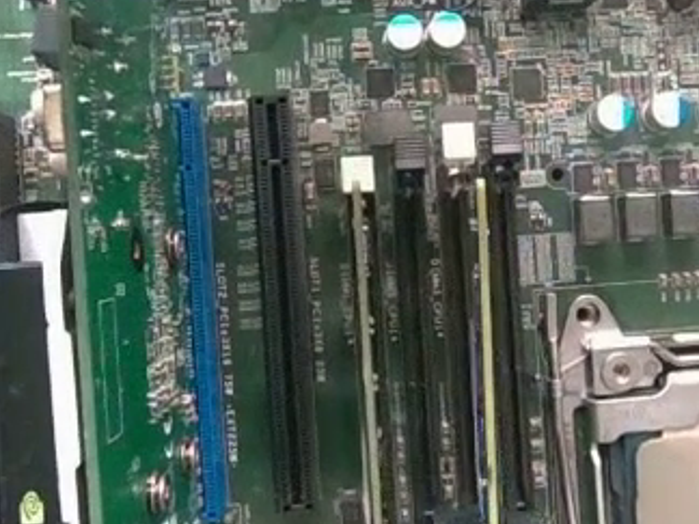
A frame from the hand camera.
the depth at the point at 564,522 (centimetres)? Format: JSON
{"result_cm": 19.1}
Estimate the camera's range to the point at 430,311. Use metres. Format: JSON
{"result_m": 0.190}
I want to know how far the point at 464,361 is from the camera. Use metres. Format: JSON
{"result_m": 0.188}
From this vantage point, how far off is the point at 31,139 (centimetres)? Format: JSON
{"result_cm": 19.5}
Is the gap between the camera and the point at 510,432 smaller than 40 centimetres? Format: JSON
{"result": true}
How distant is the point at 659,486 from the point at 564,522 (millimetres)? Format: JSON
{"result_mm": 23}
